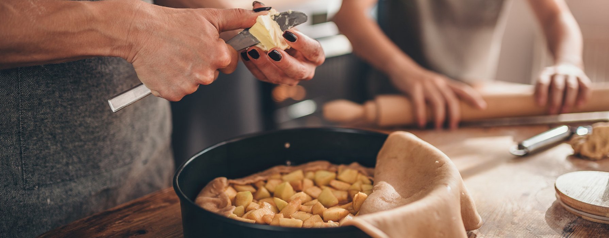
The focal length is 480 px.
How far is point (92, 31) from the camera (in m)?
0.435
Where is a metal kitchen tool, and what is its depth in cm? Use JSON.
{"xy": [234, 41], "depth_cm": 49.8}
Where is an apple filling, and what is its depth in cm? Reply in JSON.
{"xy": [296, 197], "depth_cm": 49.7}
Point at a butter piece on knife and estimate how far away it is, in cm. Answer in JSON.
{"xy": [268, 32], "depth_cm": 47.8}
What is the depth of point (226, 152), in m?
0.552
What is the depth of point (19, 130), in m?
0.515
